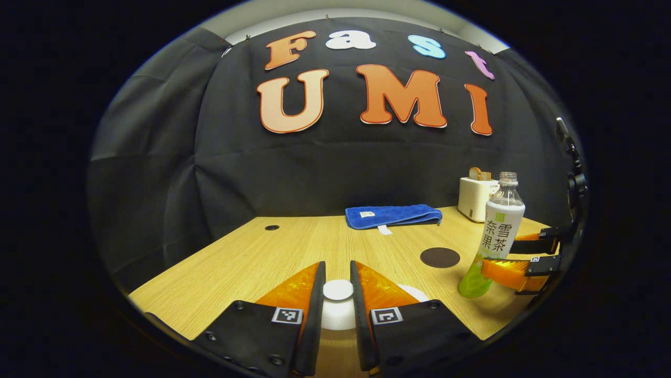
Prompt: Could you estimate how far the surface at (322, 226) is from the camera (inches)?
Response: 23 inches.

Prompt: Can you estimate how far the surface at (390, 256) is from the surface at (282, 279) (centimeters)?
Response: My estimate is 24 centimeters.

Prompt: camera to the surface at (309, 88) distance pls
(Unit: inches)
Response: The surface at (309, 88) sits about 20 inches away.

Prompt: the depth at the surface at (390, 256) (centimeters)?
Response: Maybe 34 centimeters.

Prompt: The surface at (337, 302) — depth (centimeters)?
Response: 9 centimeters.

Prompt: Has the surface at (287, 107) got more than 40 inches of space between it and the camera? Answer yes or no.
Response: No.

